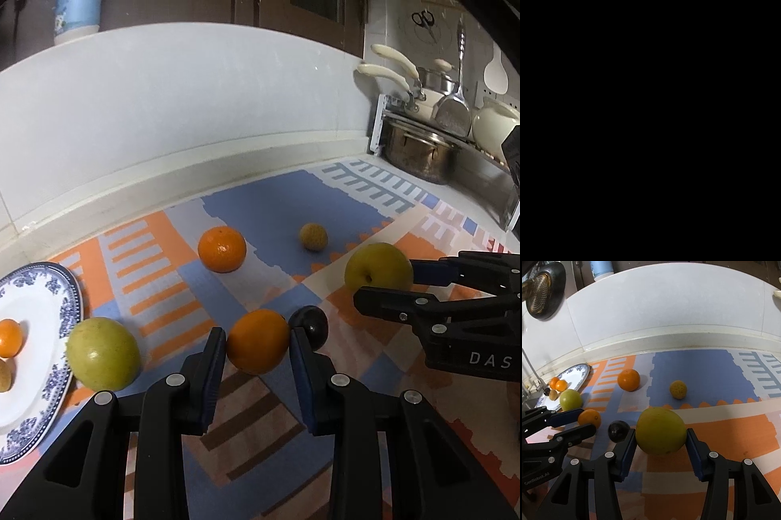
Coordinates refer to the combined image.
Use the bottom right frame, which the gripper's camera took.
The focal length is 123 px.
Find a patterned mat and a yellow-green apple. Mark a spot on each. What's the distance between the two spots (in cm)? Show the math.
Patterned mat: pixel (729, 432), depth ≈ 13.5 cm
Yellow-green apple: pixel (660, 430), depth ≈ 9.3 cm
Gap in the image plane ≈ 8.9 cm
Depth gap = 13.5 - 9.3 = 4.2 cm
Straight-line distance = sqrt(gap in the image plane^2 + depth gap^2) = sqrt(8.9^2 + 4.2^2) = 9.8 cm
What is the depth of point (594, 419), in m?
0.133
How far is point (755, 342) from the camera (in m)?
0.268
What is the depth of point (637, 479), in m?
0.112
